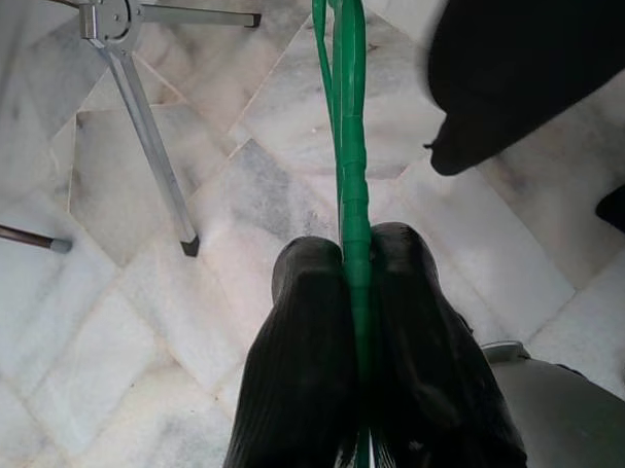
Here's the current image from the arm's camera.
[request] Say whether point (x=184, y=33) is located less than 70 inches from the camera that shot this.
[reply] Yes.
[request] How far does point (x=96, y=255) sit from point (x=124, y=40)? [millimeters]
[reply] 442
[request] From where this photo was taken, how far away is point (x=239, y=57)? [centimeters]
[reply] 77.7
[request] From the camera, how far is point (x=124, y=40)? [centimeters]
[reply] 45.5
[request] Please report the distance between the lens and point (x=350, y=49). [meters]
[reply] 0.084
